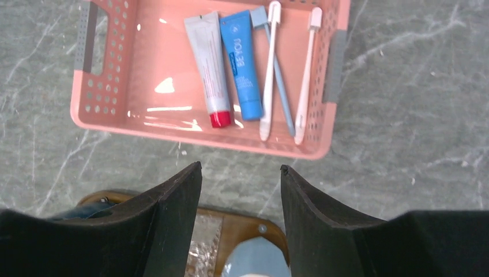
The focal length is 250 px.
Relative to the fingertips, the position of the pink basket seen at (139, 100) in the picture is higher.
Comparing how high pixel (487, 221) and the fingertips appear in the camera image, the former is lower.
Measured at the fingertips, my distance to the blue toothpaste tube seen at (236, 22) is 25.9 centimeters.
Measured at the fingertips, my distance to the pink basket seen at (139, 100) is 27.4 centimeters.
